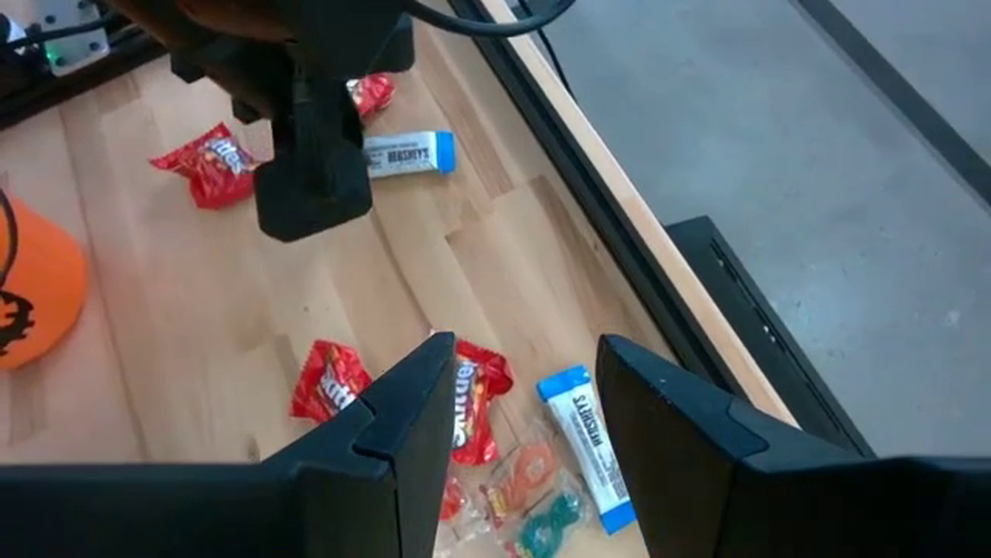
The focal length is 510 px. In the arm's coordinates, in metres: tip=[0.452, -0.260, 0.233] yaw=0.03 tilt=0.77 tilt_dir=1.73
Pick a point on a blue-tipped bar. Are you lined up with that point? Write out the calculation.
Blue-tipped bar: at (587, 434)
Going straight down, the gripper lands at: (553, 444)
Offset right in the picture ≈ 0.021 m
Offset up in the picture ≈ 0.004 m
Picture right, in the arm's axes = (cos(yaw), sin(yaw)) = (cos(0.03), sin(0.03)) = (1.000, 0.030)
Picture up, in the arm's axes = (-sin(yaw), cos(yaw)) = (-0.030, 1.000)
Move = offset right × picture right + offset up × picture up = 0.021 × (1.000, 0.030) + 0.004 × (-0.030, 1.000) = (0.021, 0.005) m
New position = tip + move = (0.452, -0.260) + (0.021, 0.005) = (0.473, -0.255) m
Length of the move = √(0.021² + 0.005²) = 0.022 m
Lined up (within 0.02 m)? 0.022 ≥ 0.02, so no
